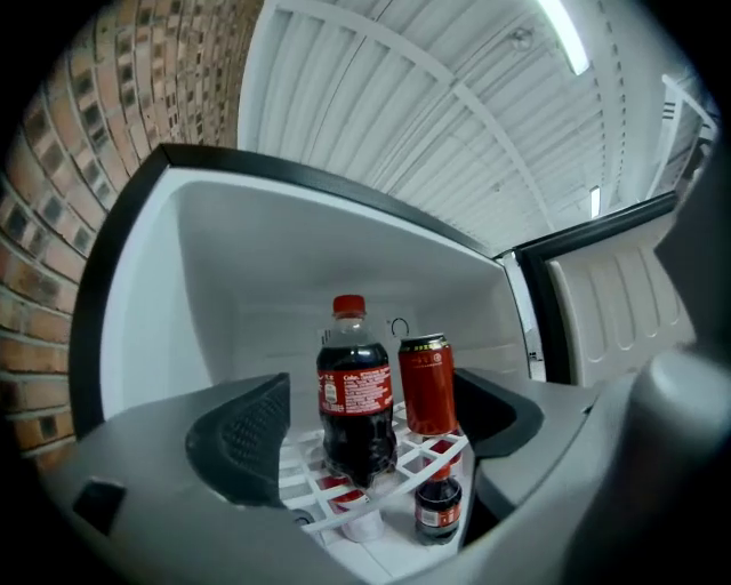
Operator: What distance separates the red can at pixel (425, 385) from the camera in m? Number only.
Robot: 0.164
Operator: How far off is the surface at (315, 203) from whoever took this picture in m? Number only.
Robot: 0.087
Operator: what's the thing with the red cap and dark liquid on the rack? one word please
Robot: bottle
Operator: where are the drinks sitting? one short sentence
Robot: they're on a white wire rack and the floor below it, inside an open white fridge or freezer.
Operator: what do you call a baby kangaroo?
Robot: a joey
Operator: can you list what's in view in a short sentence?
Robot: there are cola bottles, red cans, a white wire rack, an open fridge or freezer, a brick wall, and ceiling lights.
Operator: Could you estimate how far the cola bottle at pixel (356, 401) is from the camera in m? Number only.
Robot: 0.110
